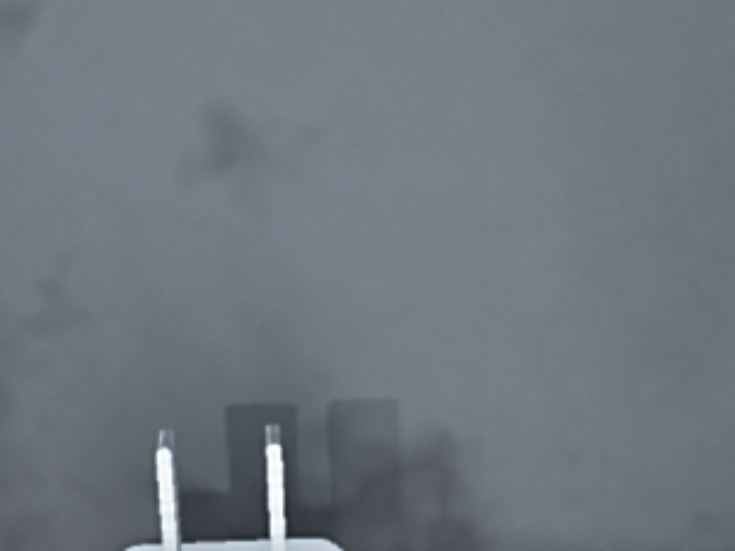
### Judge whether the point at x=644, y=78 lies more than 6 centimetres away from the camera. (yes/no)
yes

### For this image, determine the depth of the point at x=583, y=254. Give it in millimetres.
133

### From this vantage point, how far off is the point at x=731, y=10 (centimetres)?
12.6

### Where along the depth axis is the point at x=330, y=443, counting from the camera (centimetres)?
13.6

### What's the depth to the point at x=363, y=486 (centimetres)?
13.8

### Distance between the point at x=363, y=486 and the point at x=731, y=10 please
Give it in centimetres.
7.3

